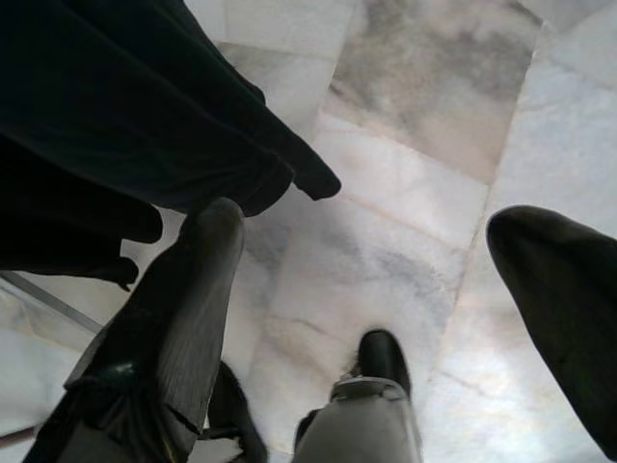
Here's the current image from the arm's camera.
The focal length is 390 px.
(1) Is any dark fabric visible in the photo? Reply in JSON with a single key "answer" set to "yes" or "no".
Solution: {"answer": "yes"}
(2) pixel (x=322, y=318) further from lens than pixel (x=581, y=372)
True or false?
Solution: True.
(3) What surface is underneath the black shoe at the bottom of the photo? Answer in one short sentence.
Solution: The black shoe is on a pale marble-like tiled floor.
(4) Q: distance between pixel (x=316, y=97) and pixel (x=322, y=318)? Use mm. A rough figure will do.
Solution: 365
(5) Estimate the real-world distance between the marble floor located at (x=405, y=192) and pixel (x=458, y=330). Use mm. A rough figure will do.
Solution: 221
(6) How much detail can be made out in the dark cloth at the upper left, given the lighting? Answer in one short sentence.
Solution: Very little detail shows, because the cloth is mostly lost in deep shadow.
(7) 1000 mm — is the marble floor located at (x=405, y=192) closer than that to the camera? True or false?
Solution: True.
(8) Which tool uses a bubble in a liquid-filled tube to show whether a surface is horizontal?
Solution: A spirit level
